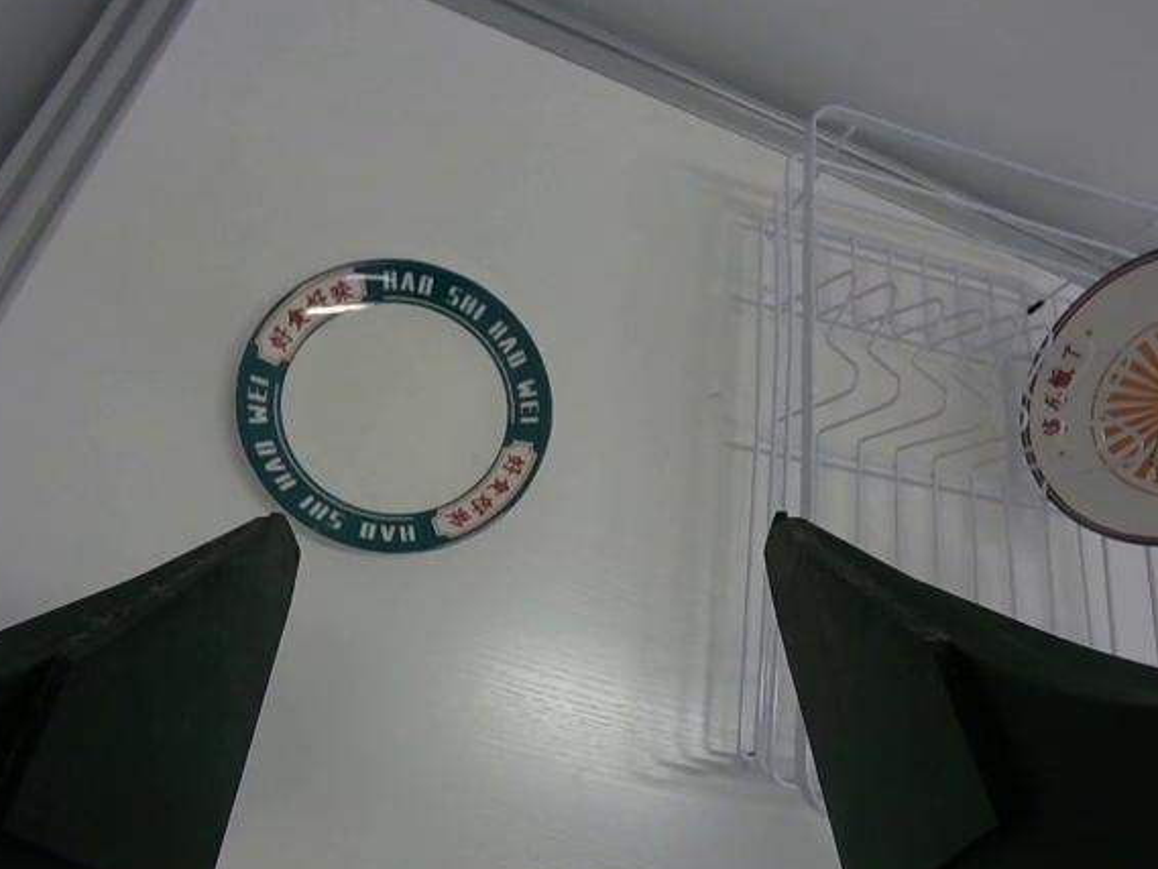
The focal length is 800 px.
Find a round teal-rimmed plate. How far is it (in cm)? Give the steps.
Location: (391, 408)
Endpoints: (237, 406), (550, 406)
Size in pixels = 550 - 237 = 313 px
Actual size ≈ 18.2 cm
Distance = focal length · actual size / size in pixels = 800 · 18.2 / 313 = 46.5 cm
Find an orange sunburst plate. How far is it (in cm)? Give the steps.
Location: (1136, 422)
Endpoints: (1114, 271), (1114, 538)
Size in pixels = 538 - 271 = 267 px
Actual size ≈ 18.3 cm
Distance = focal length · actual size / size in pixels = 800 · 18.3 / 267 = 54.8 cm
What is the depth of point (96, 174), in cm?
47.3
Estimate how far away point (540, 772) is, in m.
0.436
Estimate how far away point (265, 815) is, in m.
0.396
